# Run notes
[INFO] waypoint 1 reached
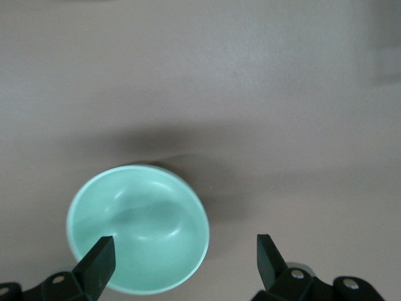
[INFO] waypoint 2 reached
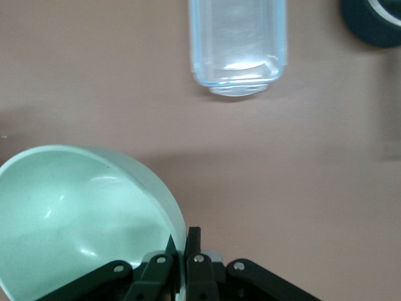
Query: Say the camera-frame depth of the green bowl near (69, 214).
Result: 182 millimeters
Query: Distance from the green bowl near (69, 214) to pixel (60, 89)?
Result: 373 millimeters
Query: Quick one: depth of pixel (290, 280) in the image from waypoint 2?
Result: 449 millimeters
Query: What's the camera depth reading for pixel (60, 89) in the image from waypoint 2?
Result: 467 millimeters
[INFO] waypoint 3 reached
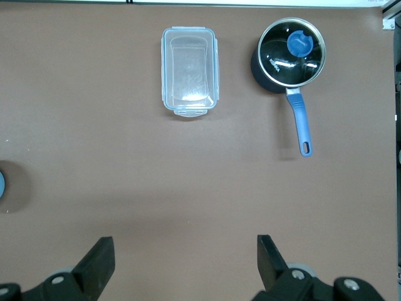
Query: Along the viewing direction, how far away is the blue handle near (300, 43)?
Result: 593 millimeters
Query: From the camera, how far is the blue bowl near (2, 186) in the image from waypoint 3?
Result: 612 millimeters
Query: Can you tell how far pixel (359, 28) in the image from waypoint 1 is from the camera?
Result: 229 millimeters
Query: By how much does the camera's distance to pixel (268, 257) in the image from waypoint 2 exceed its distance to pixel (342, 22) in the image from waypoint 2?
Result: 59 millimeters
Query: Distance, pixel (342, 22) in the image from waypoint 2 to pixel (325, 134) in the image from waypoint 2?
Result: 183 millimeters
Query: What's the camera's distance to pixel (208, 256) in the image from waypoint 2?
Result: 124 millimeters
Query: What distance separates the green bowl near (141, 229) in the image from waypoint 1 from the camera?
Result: 274 millimeters
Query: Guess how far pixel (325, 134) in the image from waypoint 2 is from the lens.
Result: 413 millimeters
